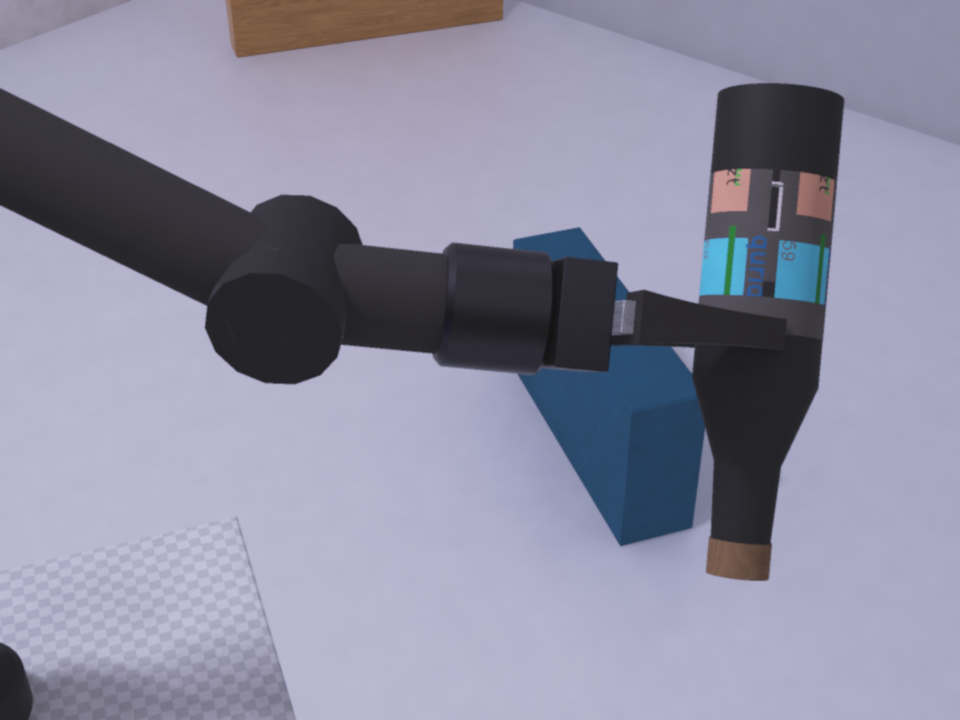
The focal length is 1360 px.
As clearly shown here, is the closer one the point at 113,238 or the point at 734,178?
the point at 113,238

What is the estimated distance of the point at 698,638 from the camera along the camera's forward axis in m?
1.859

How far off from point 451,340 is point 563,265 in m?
0.060

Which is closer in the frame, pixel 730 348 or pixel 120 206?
pixel 120 206

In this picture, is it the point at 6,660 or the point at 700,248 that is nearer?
the point at 6,660

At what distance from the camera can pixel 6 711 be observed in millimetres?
856

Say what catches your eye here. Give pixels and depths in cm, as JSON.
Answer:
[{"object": "bottle", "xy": [770, 279], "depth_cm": 62.3}]

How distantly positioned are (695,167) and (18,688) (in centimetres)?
225.8

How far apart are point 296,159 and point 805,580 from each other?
151.1 cm

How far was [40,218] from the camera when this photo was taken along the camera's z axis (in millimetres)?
595

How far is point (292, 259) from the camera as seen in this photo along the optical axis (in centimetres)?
58.5

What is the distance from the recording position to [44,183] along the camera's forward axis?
583mm

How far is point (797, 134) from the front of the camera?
24.57 inches

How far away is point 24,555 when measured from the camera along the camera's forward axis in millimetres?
1987

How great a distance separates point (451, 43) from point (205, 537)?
2565 millimetres

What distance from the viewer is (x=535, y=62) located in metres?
3.319

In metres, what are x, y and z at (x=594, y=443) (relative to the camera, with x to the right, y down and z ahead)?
(0.170, 0.124, 2.012)

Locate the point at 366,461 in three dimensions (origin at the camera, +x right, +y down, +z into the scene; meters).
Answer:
(-0.180, 0.161, 2.151)
